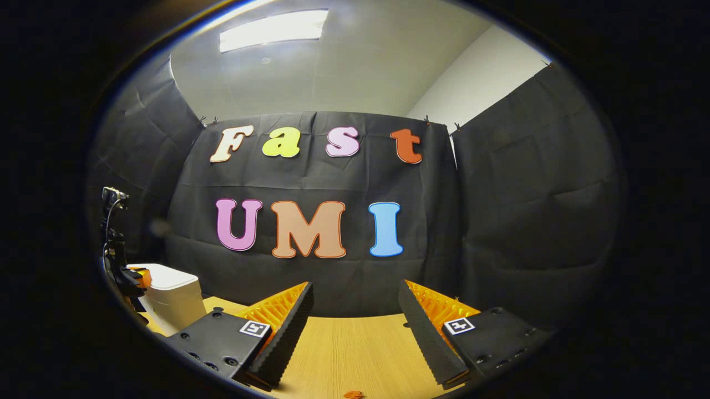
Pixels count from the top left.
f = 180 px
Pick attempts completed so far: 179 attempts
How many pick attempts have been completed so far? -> 179 attempts
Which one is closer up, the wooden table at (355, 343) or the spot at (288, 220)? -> wooden table at (355, 343)
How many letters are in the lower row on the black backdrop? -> There are three letters in the lower row.
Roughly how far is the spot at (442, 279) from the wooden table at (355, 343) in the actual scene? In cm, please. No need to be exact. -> 58
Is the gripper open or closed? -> It's open.
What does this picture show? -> A fisheye view of a black and orange gripper over a wooden table, with colourful letters on a black cloth backdrop and a white container on the left.
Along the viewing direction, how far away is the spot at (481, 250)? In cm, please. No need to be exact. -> 74
